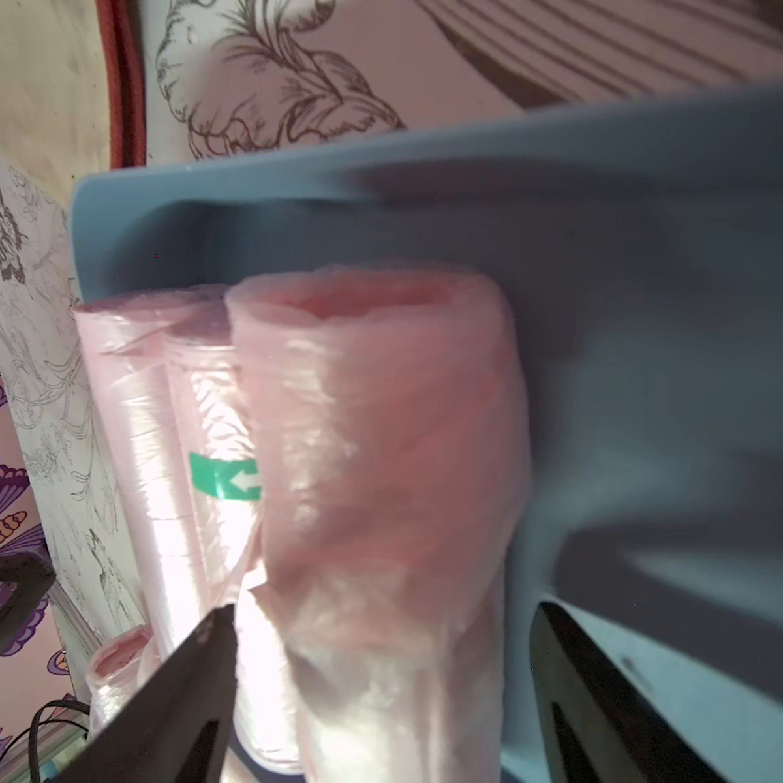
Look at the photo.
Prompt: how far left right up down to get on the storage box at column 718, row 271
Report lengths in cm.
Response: right by 5.4 centimetres; up by 7.1 centimetres

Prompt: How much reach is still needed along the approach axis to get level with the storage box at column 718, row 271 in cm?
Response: 1.1 centimetres

